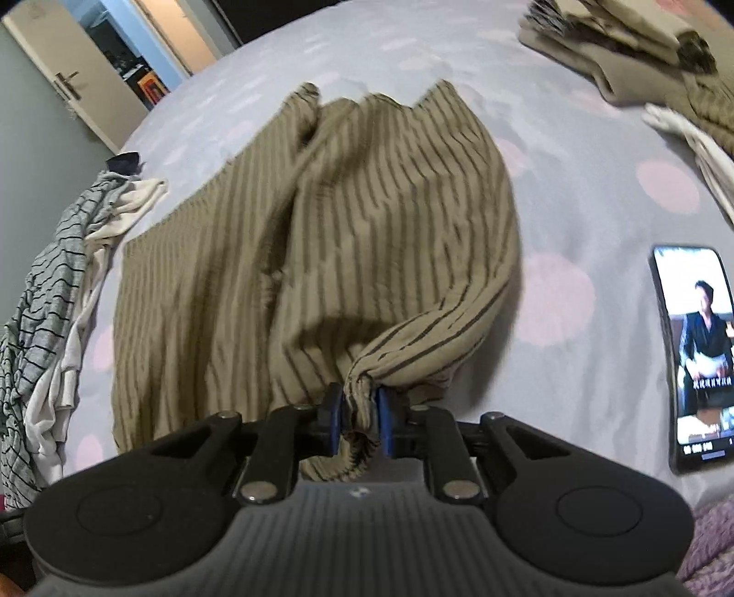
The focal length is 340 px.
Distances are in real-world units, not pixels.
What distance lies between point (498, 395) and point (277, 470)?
143 millimetres

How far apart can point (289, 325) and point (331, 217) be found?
3.56 inches

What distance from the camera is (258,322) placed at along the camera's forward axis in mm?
237

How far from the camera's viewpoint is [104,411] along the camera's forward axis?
27.6 cm

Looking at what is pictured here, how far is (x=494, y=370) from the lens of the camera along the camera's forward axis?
180 mm

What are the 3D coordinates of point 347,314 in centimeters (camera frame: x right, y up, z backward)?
(-1.1, -0.2, -21.0)

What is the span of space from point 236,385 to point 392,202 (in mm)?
173

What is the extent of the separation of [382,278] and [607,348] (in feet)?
0.486

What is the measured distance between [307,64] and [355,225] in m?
0.550

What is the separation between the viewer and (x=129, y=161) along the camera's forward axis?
55.9 cm

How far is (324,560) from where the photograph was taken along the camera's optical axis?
40 mm

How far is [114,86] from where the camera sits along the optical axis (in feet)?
4.150

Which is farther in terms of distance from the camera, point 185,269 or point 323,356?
point 185,269

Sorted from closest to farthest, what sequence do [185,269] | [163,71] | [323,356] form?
[323,356] → [185,269] → [163,71]

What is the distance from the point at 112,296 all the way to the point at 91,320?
0.194 ft

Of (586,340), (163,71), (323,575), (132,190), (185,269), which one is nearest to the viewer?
(323,575)

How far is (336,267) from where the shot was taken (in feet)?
0.730

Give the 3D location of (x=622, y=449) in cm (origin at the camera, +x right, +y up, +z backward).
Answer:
(13.6, -7.3, -13.1)

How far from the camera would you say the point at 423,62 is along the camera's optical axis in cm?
40.0

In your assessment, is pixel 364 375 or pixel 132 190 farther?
pixel 132 190

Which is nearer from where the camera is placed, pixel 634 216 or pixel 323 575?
pixel 323 575

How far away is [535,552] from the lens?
0.038 m

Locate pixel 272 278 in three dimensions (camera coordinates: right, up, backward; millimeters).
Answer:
(-71, 25, -253)
